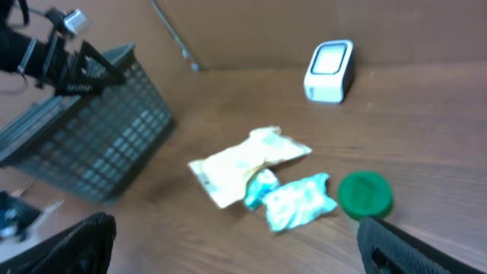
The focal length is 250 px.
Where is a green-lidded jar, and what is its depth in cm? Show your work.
Location: (366, 196)
Endpoints: (343, 208), (389, 184)
Apparent size = √((389 - 343)² + (208 - 184)²) = 52 px
Real size ≈ 6.4 cm
Depth = focal length × real size / apparent size = 250 × 6.4 / 52 = 30.8 cm
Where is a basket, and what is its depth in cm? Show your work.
Location: (80, 141)
Endpoints: (39, 177), (156, 89)
Apparent size = √((156 - 39)² + (177 - 89)²) = 146 px
Real size ≈ 35.7 cm
Depth = focal length × real size / apparent size = 250 × 35.7 / 146 = 61.1 cm
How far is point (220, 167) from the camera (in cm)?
51.6
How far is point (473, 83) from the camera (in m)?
0.445
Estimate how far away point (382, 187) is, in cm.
31.1
